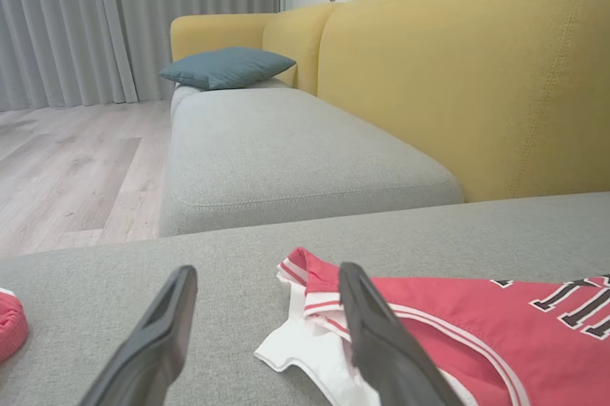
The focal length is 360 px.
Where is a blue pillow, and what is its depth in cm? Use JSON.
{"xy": [234, 67], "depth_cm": 156.4}
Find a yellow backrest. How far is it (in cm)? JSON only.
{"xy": [513, 68], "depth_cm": 58.6}
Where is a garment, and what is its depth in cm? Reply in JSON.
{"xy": [591, 359], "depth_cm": 21.3}
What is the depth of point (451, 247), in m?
0.364
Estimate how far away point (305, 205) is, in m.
0.608
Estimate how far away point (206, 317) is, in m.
0.289
